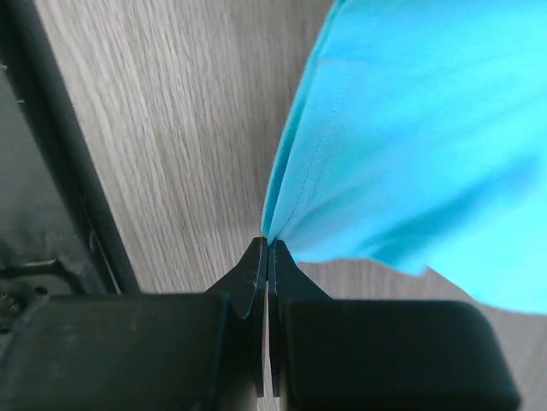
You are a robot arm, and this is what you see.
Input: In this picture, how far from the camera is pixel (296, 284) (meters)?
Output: approx. 0.090 meters
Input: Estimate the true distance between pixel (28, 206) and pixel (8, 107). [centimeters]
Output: approx. 4.6 centimeters
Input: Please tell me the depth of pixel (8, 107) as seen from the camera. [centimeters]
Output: approx. 13.1 centimeters
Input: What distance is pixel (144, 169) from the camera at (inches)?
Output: approx. 5.9 inches
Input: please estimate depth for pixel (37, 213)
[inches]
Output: approx. 6.2 inches
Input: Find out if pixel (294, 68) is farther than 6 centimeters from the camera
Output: yes
